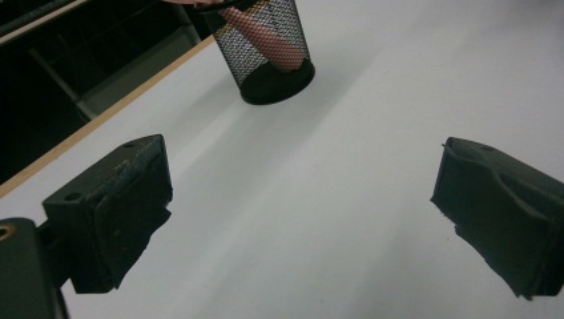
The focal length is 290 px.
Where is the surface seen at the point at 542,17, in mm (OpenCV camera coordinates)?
(221, -121, 245)

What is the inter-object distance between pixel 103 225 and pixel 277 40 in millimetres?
224

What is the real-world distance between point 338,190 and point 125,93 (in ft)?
5.654

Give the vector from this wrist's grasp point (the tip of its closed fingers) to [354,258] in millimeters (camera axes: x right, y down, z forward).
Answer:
(33, 57, 44)

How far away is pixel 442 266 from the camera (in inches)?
5.32

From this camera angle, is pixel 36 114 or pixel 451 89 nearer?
pixel 451 89

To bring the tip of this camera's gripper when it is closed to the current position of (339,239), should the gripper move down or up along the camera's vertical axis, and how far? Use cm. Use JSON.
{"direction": "down", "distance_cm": 4.9}

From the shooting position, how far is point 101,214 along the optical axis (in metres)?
0.064

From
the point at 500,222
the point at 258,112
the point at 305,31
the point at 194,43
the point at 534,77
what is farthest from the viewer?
the point at 194,43

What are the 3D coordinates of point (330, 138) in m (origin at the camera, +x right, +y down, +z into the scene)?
(0.037, -0.016, 0.223)

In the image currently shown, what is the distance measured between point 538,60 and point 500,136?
0.089 m

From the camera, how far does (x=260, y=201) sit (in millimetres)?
201

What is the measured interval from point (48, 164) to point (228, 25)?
30.0 cm

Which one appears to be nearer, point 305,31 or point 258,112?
point 258,112

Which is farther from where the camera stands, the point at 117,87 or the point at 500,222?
the point at 117,87

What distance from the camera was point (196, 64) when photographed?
0.437 m

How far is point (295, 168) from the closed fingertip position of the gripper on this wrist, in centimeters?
10.5

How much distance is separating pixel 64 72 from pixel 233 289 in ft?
5.443

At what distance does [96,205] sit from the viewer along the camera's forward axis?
0.205ft

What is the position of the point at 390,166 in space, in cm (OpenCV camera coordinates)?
(7.0, 0.4, 18.6)

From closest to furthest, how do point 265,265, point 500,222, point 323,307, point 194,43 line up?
point 500,222 → point 323,307 → point 265,265 → point 194,43

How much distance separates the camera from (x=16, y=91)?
4.129 ft

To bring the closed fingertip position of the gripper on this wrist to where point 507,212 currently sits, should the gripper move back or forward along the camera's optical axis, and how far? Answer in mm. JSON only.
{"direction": "back", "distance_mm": 42}

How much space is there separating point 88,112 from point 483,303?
1743 millimetres

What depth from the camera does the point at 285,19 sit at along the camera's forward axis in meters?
0.247

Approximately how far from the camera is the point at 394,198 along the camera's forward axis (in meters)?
0.169

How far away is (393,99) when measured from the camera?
0.762 feet
